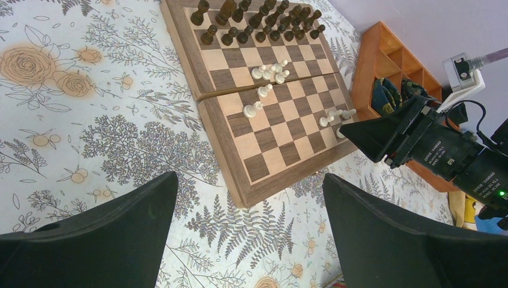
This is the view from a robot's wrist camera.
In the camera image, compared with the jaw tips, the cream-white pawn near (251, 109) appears higher.
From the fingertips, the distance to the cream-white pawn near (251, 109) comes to 8.2 inches.
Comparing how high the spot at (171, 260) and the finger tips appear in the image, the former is lower.
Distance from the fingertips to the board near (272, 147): 8.2 inches.
